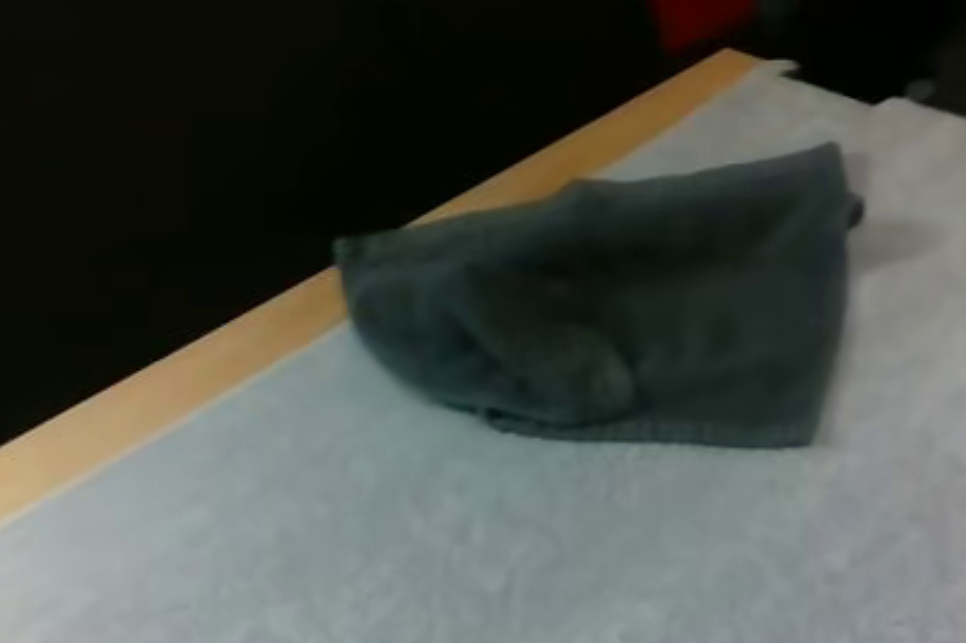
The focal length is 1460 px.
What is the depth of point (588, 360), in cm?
65.1
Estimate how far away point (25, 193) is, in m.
1.005
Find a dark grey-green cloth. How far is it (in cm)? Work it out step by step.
Location: (670, 307)
Edge pixels: (378, 358), (847, 290)
Size in the image = sqrt((847 - 378)^2 + (358 - 290)^2) = 474 px
Actual size: about 22.5 cm
Depth = focal length * actual size / size in the image = 1460 * 22.5 / 474 = 69.3 cm
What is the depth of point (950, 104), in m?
0.870
